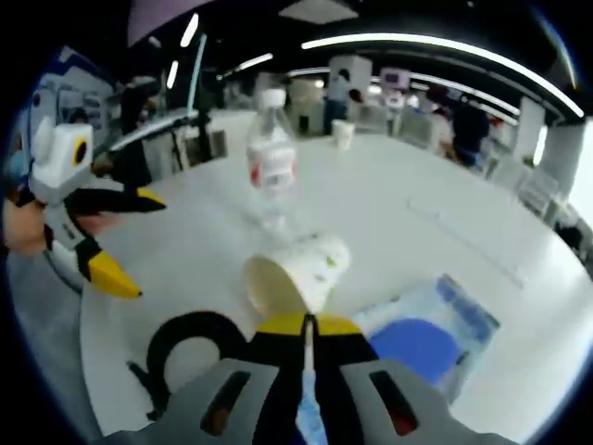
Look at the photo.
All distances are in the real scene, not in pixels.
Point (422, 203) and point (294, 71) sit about 466.3 centimetres from each other.
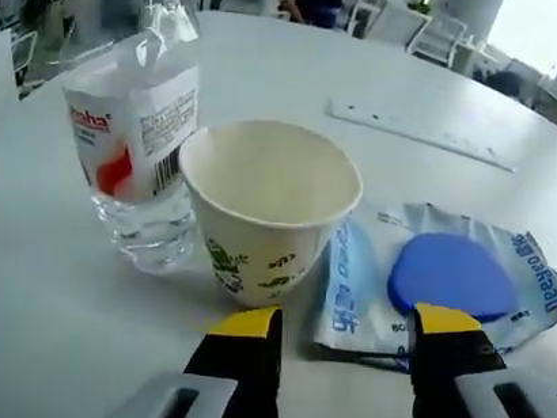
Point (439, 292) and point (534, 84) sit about 279.2 centimetres from each other.
